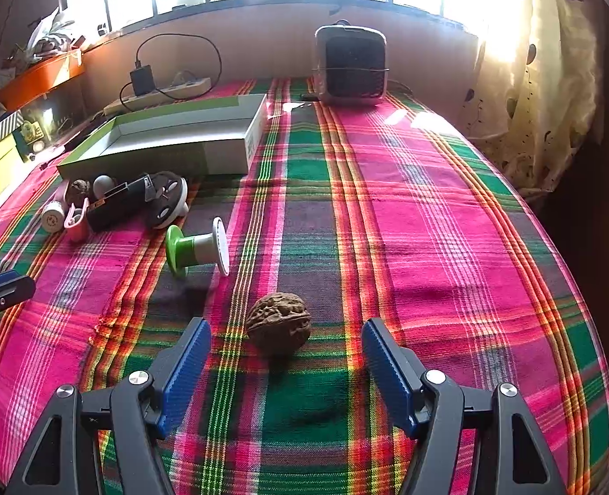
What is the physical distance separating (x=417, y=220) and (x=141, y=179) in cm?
22.4

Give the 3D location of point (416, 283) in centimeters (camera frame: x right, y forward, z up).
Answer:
(6.7, 15.1, -2.1)

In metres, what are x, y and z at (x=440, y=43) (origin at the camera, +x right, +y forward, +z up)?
(0.345, 0.467, 0.499)

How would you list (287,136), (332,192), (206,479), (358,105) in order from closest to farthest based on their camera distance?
1. (206,479)
2. (332,192)
3. (287,136)
4. (358,105)

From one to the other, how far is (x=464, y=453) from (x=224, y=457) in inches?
4.30

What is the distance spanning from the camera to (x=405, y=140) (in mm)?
299

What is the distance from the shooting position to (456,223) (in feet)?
0.635

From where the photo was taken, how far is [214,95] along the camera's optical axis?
454 millimetres

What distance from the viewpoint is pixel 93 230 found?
0.176 meters

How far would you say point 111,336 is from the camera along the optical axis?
0.122 m

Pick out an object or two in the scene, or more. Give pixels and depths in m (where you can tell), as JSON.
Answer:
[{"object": "curtain", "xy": [552, 89]}, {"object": "small heater", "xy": [350, 64], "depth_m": 0.329}, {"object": "brown walnut", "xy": [279, 325], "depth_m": 0.111}]

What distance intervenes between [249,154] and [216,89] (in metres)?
0.389

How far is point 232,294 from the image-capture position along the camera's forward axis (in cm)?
14.6

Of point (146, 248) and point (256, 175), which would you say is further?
point (256, 175)

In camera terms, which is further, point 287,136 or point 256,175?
point 287,136

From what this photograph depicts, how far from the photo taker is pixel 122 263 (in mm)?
160

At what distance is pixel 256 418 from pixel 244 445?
0.014 metres

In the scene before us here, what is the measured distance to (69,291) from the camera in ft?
0.456
